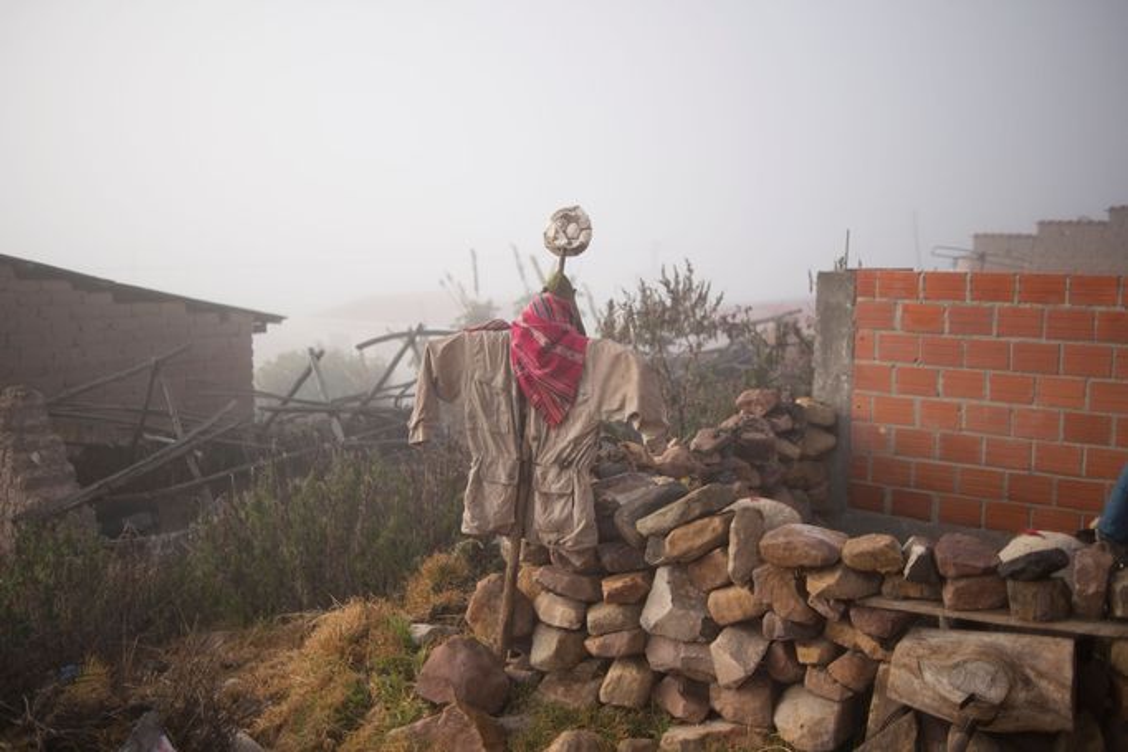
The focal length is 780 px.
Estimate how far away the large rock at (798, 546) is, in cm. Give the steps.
Edges: (759, 543), (845, 543)
Physical size ~ 31.2 cm
Size in pixels = 845 - 759 = 86 px
Distance from the camera = focal length * physical size / size in pixels = 780 * 31.2 / 86 = 283.0 cm
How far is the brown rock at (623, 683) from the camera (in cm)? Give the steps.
Edges: (601, 683), (654, 683)
Physical size ~ 22.2 cm
Size in pixels = 654 - 601 = 53 px
Distance from the camera = focal length * physical size / size in pixels = 780 * 22.2 / 53 = 326.7 cm
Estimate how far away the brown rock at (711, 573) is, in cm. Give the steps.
Edges: (688, 577), (727, 556)
Physical size ~ 17.7 cm
Size in pixels = sqrt((727 - 688)**2 + (577 - 556)**2) = 44 px
Distance from the camera = focal length * physical size / size in pixels = 780 * 17.7 / 44 = 313.8 cm
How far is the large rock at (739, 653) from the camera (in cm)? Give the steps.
Edges: (738, 625), (738, 686)
Physical size ~ 22.9 cm
Size in pixels = 686 - 625 = 61 px
Distance from the camera = focal length * physical size / size in pixels = 780 * 22.9 / 61 = 292.8 cm
